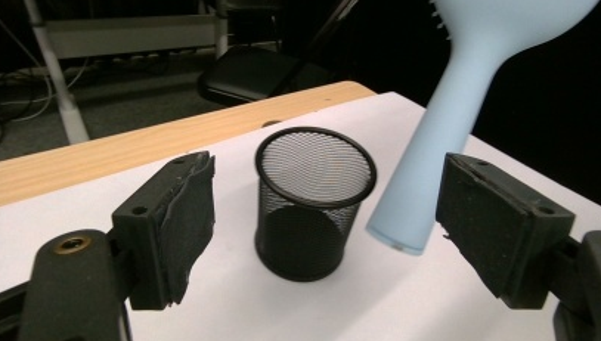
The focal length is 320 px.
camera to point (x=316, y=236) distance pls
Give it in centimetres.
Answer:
About 23.1 cm.
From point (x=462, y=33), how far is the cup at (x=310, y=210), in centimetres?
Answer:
13.0 cm or so.
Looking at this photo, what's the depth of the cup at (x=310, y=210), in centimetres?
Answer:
Roughly 21.1 cm.
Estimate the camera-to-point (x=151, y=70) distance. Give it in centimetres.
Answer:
Around 190.9 cm.
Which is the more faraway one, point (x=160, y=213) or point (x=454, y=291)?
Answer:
That would be point (x=454, y=291).
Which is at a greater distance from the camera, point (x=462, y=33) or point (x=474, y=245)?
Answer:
Point (x=462, y=33) lies farther out.
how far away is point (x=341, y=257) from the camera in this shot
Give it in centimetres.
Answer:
28.4 cm, roughly.
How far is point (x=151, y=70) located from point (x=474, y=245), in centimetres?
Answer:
Best guess: 213.7 cm.
